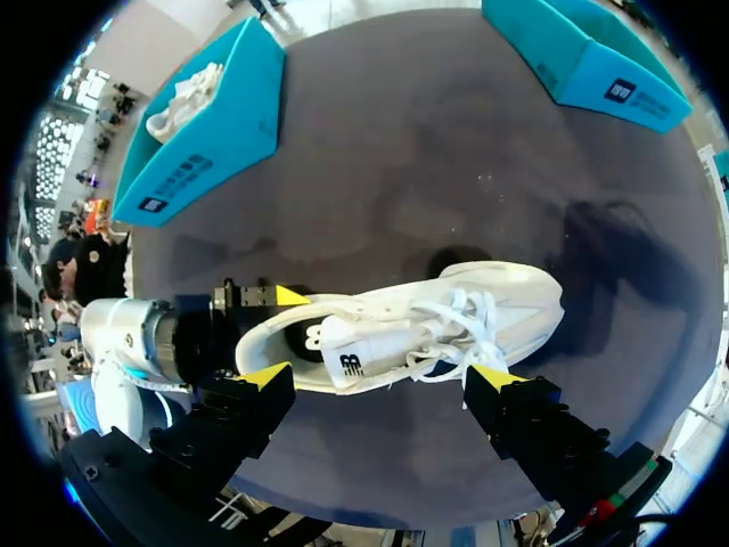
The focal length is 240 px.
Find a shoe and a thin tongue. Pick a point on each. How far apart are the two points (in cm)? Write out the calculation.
Shoe: pixel (486, 313), depth ≈ 15.9 cm
Thin tongue: pixel (360, 350), depth ≈ 14.8 cm
Gap in the image plane ≈ 9.1 cm
Depth gap = 15.9 - 14.8 = 1.1 cm
Straight-line distance = √(gap in the image plane² + depth gap²) = √(9.1² + 1.1²) = 9.2 cm
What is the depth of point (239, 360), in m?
0.15
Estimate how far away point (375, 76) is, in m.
0.26
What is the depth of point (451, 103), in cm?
23.6
